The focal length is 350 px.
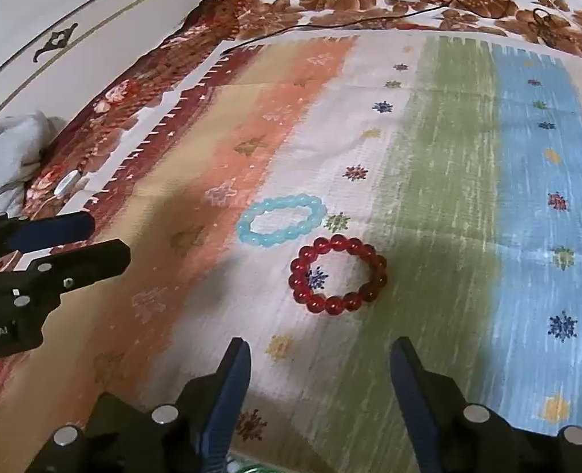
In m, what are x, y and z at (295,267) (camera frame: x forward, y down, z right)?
(0.272, 0.024, 0.004)

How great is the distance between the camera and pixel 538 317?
19.2cm

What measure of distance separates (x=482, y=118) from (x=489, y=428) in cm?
36.1

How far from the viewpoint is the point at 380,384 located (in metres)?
0.202

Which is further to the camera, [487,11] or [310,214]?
[487,11]

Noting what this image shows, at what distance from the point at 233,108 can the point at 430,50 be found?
1.006 ft

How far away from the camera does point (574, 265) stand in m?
0.203

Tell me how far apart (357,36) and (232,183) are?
37.9cm

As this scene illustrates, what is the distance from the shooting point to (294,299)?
25.8cm

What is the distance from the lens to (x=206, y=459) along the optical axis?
6.9 cm

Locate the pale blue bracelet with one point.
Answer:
(280, 221)

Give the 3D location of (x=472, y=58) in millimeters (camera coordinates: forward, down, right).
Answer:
(414, -266, 255)

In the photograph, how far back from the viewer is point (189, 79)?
1.957 ft

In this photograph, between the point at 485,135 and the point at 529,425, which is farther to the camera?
the point at 485,135

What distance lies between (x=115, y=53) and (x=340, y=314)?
0.913 m

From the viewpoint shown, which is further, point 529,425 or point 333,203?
point 333,203

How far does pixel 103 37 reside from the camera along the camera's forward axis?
0.732m

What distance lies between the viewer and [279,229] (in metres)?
0.305
